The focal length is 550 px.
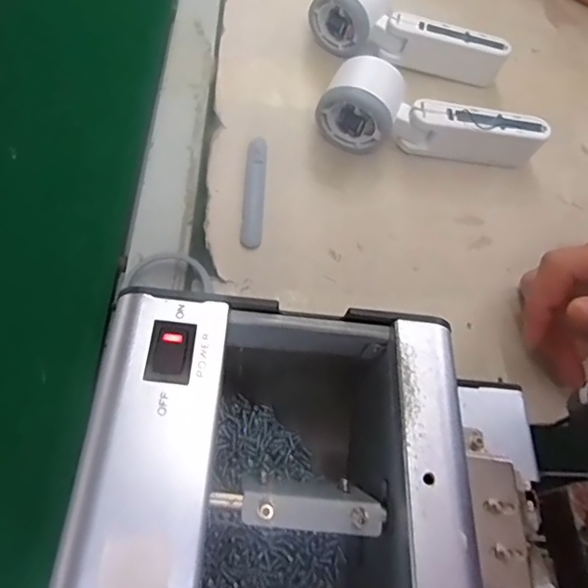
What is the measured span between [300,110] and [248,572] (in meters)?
0.314

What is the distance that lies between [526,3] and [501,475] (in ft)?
1.553

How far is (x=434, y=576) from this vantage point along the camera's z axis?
0.177 metres

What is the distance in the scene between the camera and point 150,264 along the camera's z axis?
1.176ft

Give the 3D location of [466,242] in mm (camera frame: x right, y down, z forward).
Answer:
(121, -40, 396)

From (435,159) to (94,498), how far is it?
342mm

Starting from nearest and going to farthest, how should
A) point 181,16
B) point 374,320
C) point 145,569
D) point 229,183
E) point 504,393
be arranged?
point 145,569 < point 374,320 < point 504,393 < point 229,183 < point 181,16

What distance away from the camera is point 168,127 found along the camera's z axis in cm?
40.7

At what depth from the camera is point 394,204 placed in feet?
1.307

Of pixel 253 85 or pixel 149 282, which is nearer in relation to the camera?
pixel 149 282

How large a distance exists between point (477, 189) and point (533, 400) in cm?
15.2

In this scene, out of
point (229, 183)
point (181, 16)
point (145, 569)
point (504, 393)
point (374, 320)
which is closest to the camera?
point (145, 569)

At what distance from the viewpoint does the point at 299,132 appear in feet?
1.357

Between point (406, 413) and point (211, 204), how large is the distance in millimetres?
233

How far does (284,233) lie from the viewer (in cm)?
38.5

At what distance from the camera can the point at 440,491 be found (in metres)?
0.186

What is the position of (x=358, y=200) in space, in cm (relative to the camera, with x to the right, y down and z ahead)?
(4.6, -7.1, 39.7)

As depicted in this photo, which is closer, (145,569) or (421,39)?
(145,569)

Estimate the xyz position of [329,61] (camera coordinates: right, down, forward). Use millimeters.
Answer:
(32, -210, 465)

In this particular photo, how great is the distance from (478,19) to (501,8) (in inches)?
1.04

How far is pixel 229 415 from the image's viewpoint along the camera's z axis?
0.261 m

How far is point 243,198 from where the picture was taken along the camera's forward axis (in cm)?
39.2

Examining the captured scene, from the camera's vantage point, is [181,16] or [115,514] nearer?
[115,514]
